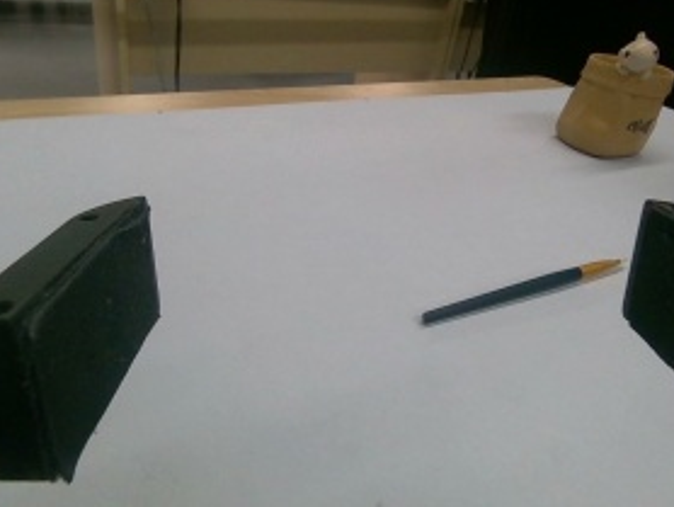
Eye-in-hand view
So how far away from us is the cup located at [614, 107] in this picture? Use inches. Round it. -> Approximately 18 inches.
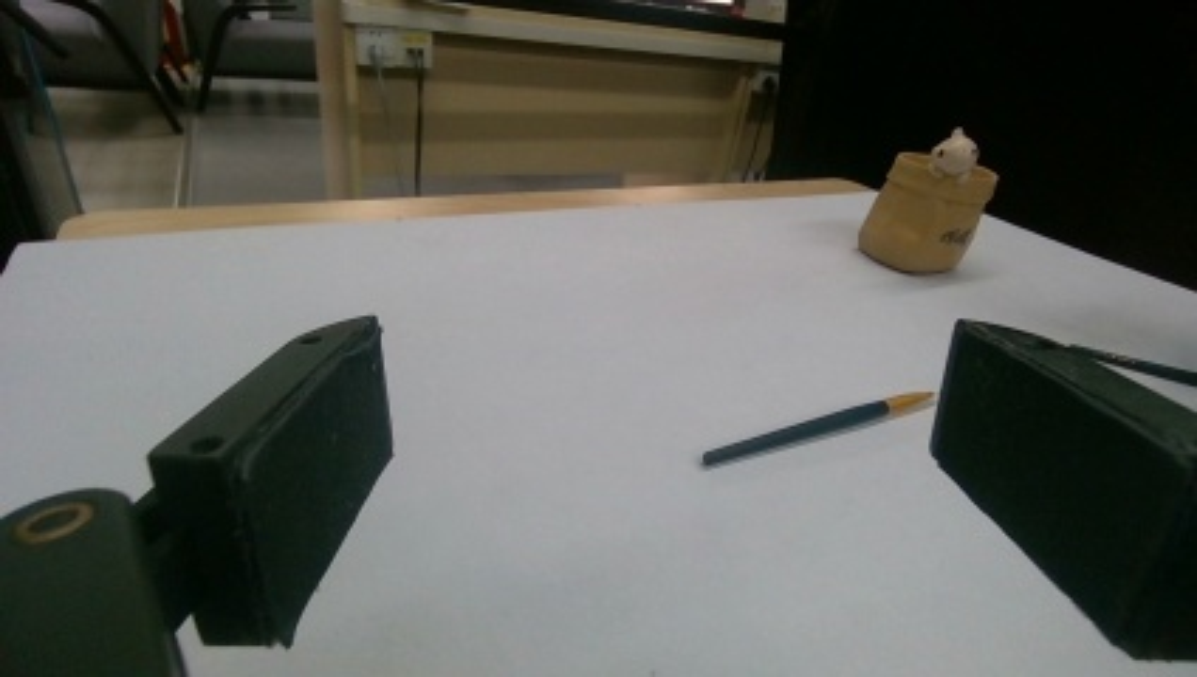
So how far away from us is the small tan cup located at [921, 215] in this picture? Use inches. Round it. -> Approximately 18 inches.
